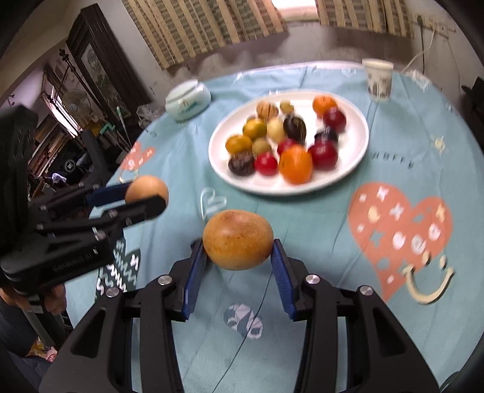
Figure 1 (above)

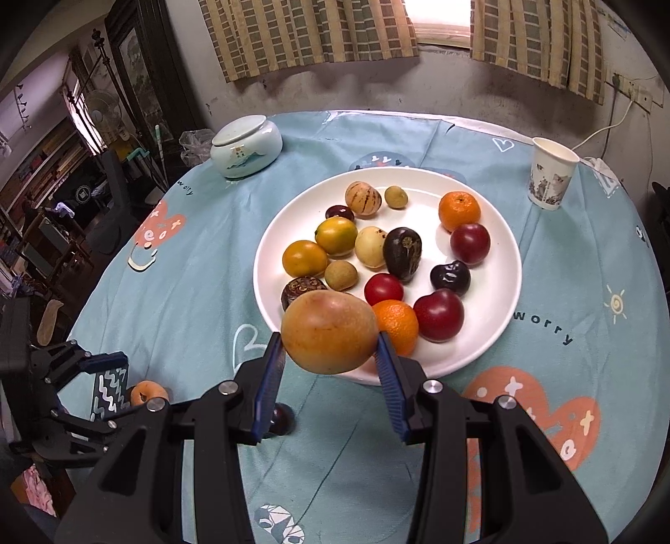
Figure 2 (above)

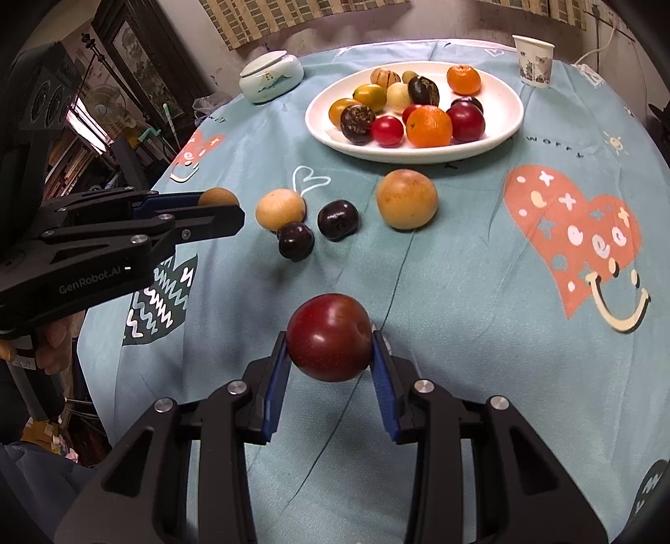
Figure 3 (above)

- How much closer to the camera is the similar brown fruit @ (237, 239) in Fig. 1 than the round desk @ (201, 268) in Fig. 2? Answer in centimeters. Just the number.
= 20.4
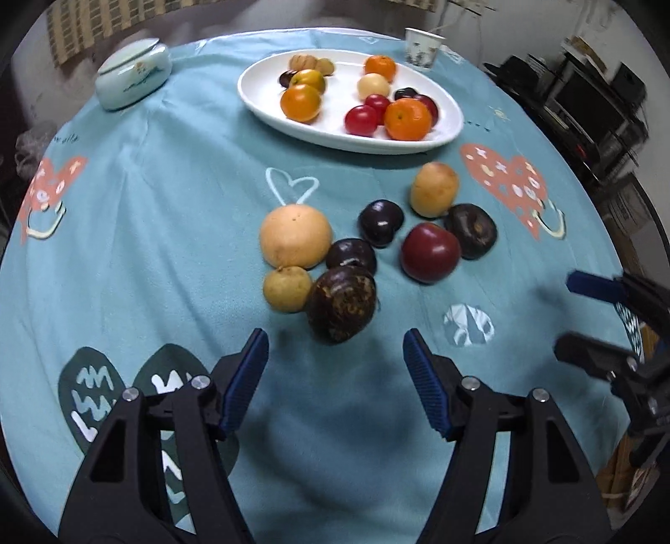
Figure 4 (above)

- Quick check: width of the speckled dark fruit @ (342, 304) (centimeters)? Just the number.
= 4.1
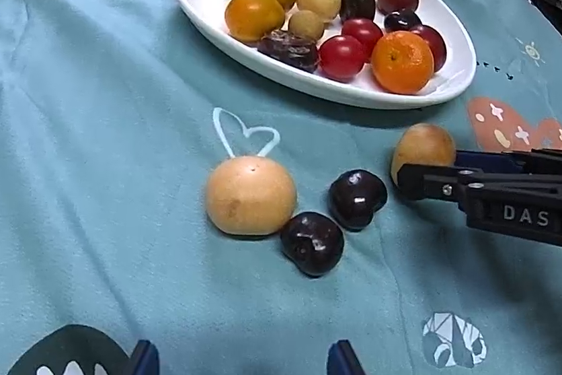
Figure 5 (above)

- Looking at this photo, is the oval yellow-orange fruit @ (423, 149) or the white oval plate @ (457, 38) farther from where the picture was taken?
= white oval plate
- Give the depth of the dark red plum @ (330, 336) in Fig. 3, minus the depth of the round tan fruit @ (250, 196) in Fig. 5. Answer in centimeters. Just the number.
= -9.2
